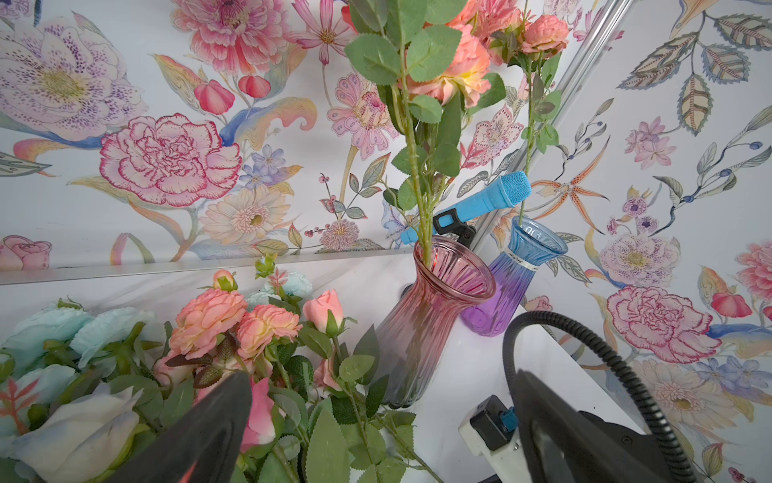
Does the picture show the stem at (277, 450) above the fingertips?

no

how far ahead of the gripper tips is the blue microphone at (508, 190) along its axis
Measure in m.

0.323

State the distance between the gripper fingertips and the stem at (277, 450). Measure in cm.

21.9

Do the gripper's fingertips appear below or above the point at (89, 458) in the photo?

above

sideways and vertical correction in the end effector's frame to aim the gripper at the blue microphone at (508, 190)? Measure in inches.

7.3 right, 1.4 down

